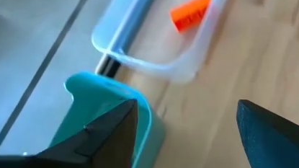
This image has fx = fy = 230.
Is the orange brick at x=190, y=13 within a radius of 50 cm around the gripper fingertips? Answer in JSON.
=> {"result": true}
